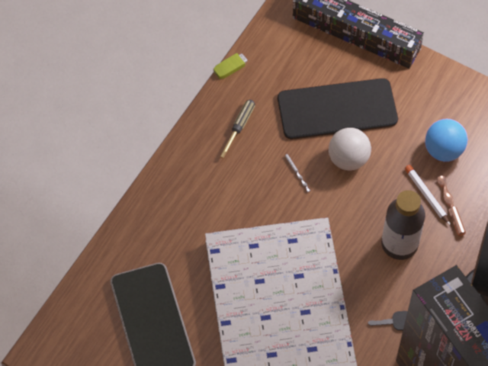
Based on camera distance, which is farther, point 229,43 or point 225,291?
point 229,43

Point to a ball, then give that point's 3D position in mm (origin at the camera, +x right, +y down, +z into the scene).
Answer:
[446,139], at (268, -57, 1940)

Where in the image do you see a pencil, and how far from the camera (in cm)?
(426, 193), 195.1 cm

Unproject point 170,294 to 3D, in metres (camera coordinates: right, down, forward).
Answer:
(-0.095, 0.144, 1.882)

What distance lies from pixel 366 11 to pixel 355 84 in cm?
10.6

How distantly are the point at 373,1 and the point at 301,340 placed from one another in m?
1.390

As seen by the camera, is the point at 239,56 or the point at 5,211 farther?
the point at 5,211

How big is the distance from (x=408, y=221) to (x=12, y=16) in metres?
1.469

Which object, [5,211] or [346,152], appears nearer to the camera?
[346,152]

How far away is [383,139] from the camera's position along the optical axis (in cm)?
200.1

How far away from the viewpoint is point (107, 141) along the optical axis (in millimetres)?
2921

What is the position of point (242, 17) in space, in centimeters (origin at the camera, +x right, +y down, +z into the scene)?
(-0.2, -34.6, 306.4)

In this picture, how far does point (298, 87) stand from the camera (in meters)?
2.042

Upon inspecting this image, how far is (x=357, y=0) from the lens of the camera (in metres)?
3.085

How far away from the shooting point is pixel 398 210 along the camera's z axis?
71.93 inches

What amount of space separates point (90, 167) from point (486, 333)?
1402mm

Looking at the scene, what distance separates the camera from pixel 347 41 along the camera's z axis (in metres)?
2.076

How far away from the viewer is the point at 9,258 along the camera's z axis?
9.180 feet

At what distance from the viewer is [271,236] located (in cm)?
190.6
